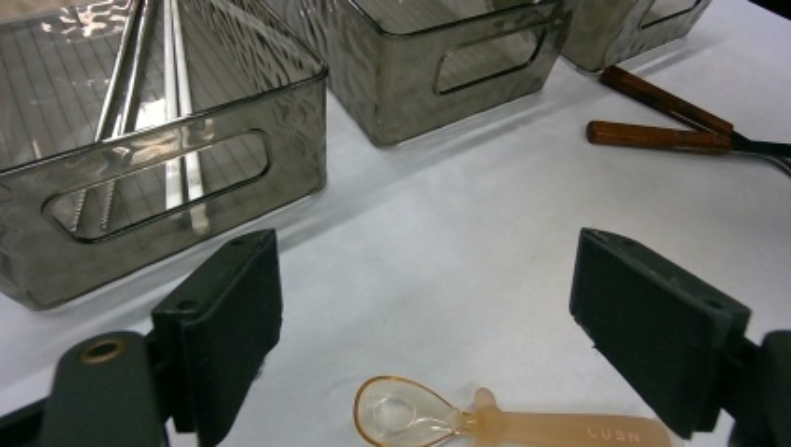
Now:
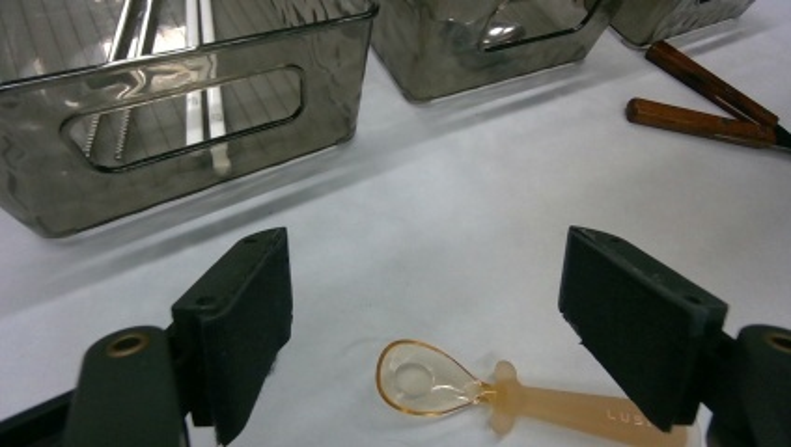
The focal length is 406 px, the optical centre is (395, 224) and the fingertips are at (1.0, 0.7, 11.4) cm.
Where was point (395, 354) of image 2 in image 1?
[373, 390]
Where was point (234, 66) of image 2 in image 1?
[204, 134]
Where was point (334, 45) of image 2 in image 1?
[295, 106]
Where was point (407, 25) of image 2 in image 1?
[365, 78]
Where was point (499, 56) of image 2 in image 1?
[456, 97]
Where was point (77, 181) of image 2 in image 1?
[64, 254]
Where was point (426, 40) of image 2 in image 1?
[382, 90]
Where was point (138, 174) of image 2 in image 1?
[122, 241]
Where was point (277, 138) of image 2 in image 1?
[251, 194]
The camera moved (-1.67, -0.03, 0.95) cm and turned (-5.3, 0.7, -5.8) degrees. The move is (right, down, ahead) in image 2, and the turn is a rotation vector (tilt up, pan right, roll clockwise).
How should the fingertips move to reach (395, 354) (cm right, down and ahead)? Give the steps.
Same point in image 1: (373, 390)
Lens distortion: small
Corrected for the turn = (373, 390) rotated by (5.3, -0.7, 5.8) degrees = (355, 345)
Disparity in x = 355 - 395 = -40 px
Pixels from centre = 355 - 395 = -40 px
Depth = (focal length * move right - pixels from centre * move ahead) / disparity = (406 * (-1.67) - (-40) * 0.95) / (-40) = (-678.02 - (-38)) / (-40) = -640.02 / (-40) = 16.0 cm
Right of the camera = (x - centre x) * depth / focal length = (395 - 395) * 16.0 / 406 = 0.0 cm
Down from the camera = (y - centre y) * depth / focal length = (354 - 224) * 16.0 / 406 = 5.1 cm
Offset = (right, down, depth) - fingertips = (0.0, 5.1, 16.0) - (1.0, 0.7, 11.4) = (-1.0, 4.4, 4.6) cm
Is that point where the fingertips would close? no
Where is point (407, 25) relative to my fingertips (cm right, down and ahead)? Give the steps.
Same point in image 1: (365, 78)
Lens distortion: small
Corrected for the turn = (365, 78) rotated by (5.3, -0.7, 5.8) degrees = (376, 31)
Disparity in x = 376 - 407 = -31 px
Pixels from centre = 376 - 395 = -19 px
Depth = (focal length * move right - pixels from centre * move ahead) / disparity = (406 * (-1.67) - (-19) * 0.95) / (-31) = (-678.02 - (-18.05)) / (-31) = -659.97 / (-31) = 21.3 cm
Right of the camera = (x - centre x) * depth / focal length = (407 - 395) * 21.3 / 406 = 0.6 cm
Down from the camera = (y - centre y) * depth / focal length = (25 - 224) * 21.3 / 406 = -10.4 cm
Offset = (right, down, depth) - fingertips = (0.6, -10.4, 21.3) - (1.0, 0.7, 11.4) = (-0.4, -11.1, 9.9) cm
Is that point where the fingertips would close? no
